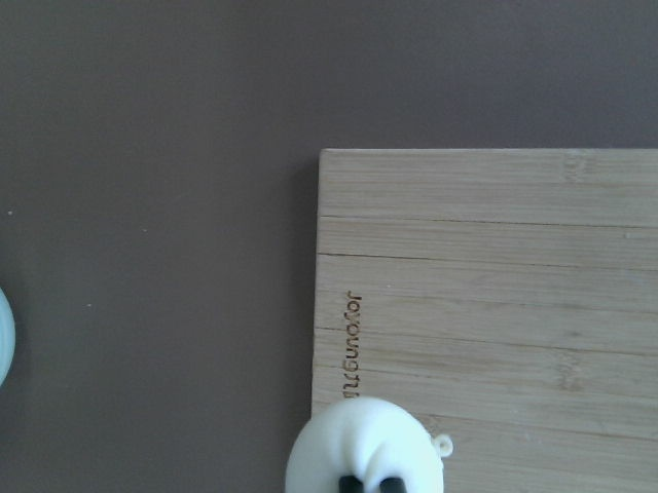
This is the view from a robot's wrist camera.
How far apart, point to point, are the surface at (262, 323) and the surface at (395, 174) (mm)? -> 129 millimetres
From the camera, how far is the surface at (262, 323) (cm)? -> 31.3 centimetres
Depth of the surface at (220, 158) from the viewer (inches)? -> 12.5 inches
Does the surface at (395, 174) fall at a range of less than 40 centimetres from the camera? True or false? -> true
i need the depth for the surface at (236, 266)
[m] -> 0.316 metres
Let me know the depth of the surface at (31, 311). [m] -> 0.343 metres
